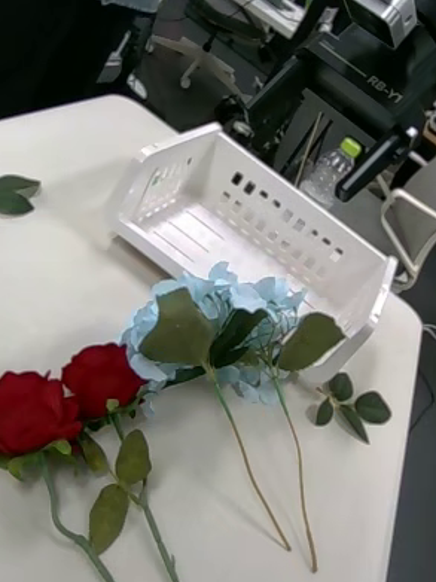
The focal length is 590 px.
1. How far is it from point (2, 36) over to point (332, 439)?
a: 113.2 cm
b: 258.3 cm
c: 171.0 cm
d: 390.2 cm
a
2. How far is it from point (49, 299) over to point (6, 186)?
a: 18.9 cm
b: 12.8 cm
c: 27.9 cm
a
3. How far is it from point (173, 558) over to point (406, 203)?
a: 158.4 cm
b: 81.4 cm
a
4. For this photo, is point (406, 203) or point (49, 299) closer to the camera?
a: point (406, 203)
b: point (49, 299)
b
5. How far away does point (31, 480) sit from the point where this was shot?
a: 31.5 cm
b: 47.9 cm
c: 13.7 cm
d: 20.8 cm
b
